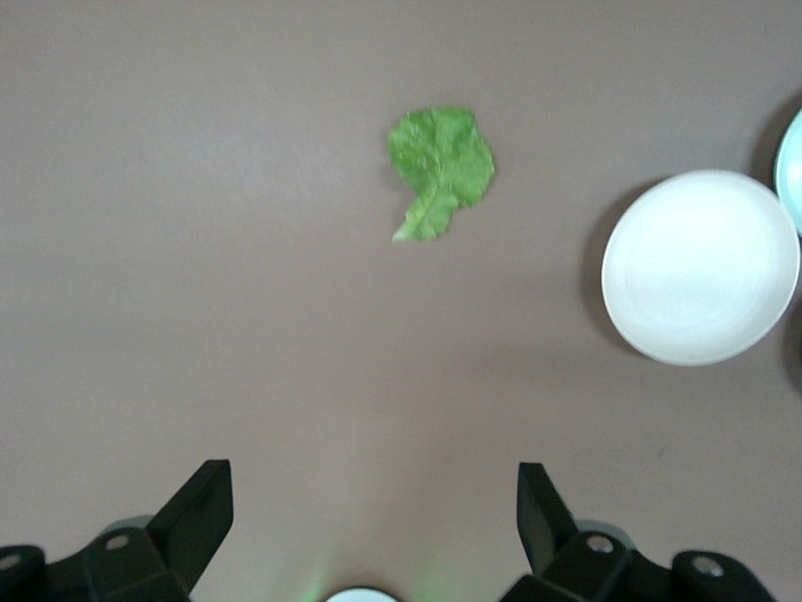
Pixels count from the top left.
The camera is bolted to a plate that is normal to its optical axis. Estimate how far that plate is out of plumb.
~79°

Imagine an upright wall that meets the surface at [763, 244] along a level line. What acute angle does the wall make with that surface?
~72°

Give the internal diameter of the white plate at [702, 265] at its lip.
~21.5 cm

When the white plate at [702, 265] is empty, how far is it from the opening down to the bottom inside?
~1.7 cm

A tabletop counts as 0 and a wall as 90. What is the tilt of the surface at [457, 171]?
~1°

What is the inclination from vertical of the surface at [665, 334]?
~75°

